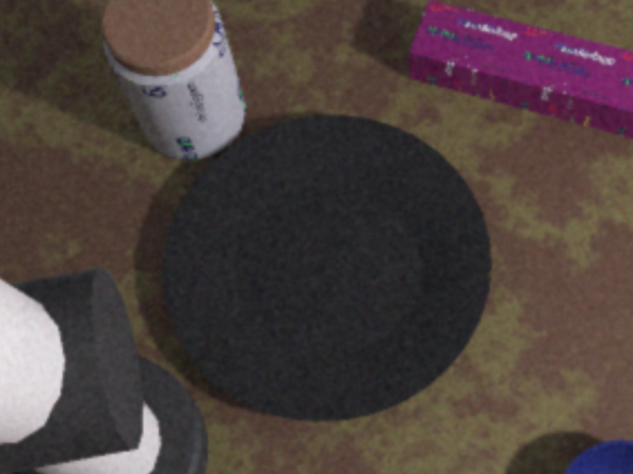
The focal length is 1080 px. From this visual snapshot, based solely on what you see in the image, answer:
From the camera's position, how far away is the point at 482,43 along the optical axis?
0.82m

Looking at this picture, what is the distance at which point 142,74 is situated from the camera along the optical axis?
0.74 meters

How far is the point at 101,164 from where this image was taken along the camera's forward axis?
853 millimetres

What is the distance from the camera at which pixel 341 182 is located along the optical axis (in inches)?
32.43

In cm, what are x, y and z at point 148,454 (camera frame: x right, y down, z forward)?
(-11.0, 14.3, 70.2)

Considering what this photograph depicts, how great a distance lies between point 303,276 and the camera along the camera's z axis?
0.80 metres

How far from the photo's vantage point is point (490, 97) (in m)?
0.84

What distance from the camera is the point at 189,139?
31.97 inches

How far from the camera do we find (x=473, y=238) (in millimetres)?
784

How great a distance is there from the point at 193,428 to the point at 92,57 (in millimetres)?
336

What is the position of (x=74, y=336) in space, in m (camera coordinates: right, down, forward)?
(-0.119, 0.049, 0.532)

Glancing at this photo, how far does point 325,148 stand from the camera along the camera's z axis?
82.8cm

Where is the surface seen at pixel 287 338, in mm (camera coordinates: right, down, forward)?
(-21, 74, 778)
